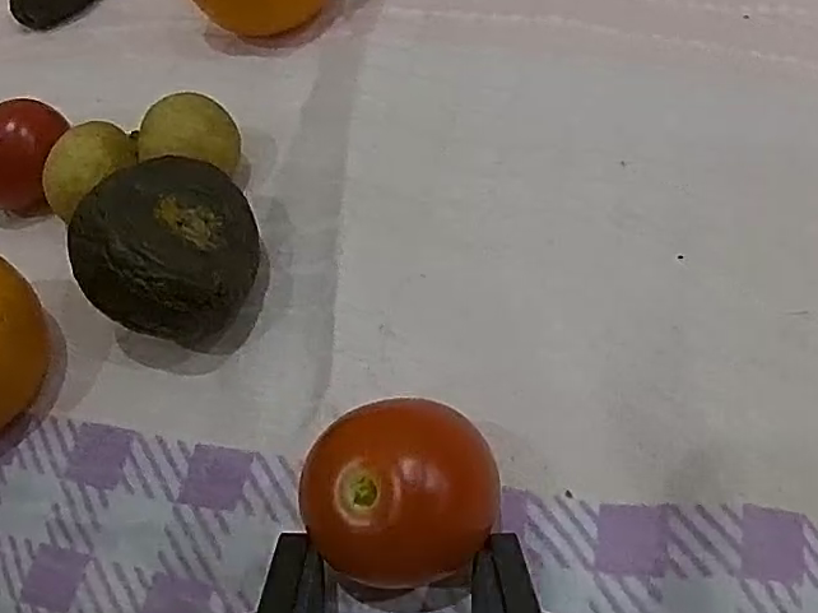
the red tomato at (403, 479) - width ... 1 in.
